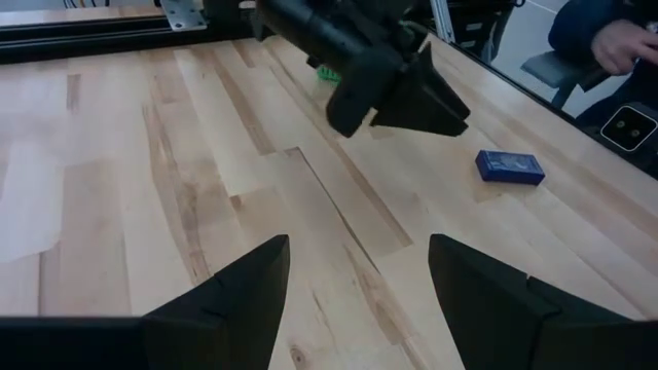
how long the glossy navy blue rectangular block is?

Somewhere around 0.065 m.

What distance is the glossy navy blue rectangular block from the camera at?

Maybe 0.344 m.

